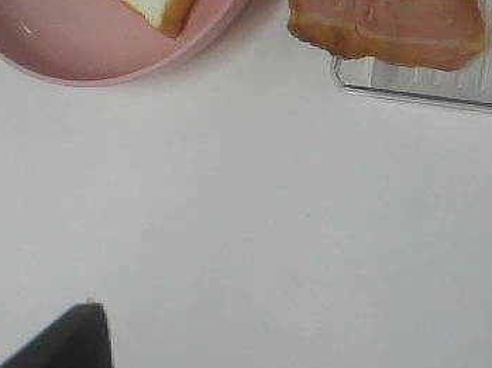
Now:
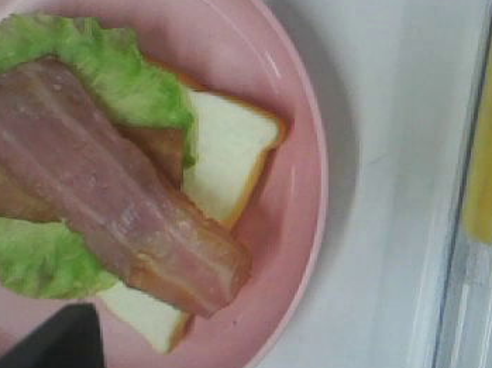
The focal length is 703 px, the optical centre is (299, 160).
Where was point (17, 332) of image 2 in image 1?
[57, 35]
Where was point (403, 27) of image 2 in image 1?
out of view
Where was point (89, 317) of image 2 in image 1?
on the gripper
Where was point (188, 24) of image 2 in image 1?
out of view
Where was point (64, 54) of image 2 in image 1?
out of view
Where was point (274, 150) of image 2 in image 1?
out of view
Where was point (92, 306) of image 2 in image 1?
on the gripper
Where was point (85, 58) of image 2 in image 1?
out of view
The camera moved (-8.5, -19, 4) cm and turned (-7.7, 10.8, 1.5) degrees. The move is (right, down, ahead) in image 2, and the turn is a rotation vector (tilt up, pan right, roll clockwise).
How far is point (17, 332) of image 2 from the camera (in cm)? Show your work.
In image 1: (57, 35)
Lens distortion: small
Corrected for the turn = (57, 35) rotated by (7.7, -10.8, -1.5) degrees = (-121, -73)
Shift in y = -73 - 332 = -405 px
Pixels from centre = -73 - 160 = -233 px
Depth = (focal length · move down - pixels from centre · move ahead) / shift = (703 · (-19) - (-233) · 4) / (-405) = (-13357 - (-932)) / (-405) = -12425 / (-405) = 30.7 cm
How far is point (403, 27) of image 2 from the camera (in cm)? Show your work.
In image 1: out of view, so can't triangulate
Depth by eye ≈ 29.3 cm
